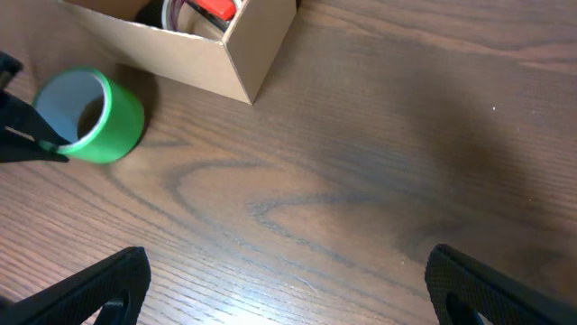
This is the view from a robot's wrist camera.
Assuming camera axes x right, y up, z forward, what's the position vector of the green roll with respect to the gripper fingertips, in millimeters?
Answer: (-212, 88, 224)
